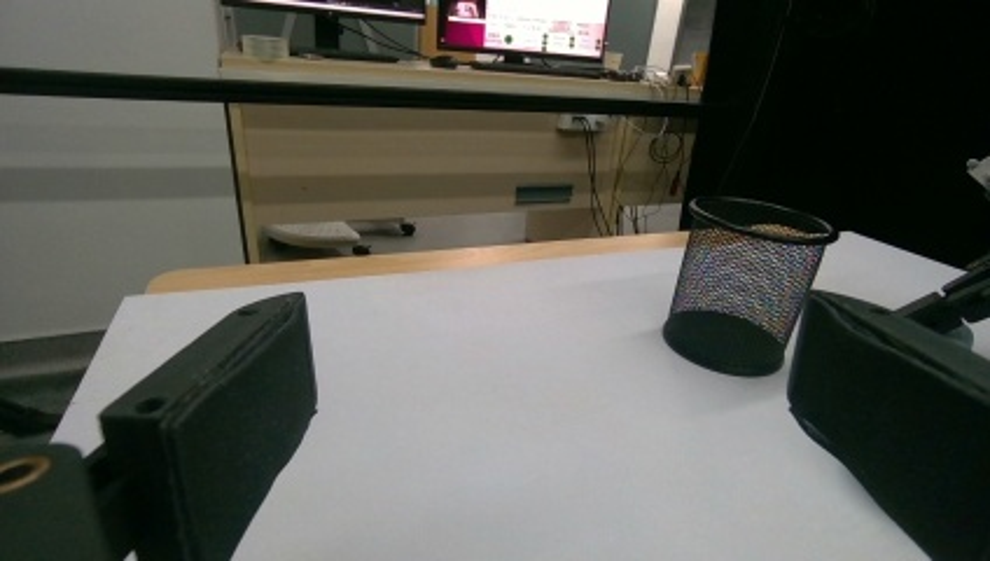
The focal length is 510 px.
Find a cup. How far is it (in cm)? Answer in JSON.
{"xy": [755, 251], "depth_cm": 29.8}
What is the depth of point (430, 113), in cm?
141.1
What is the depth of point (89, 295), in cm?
123.7
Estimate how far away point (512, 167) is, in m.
1.59
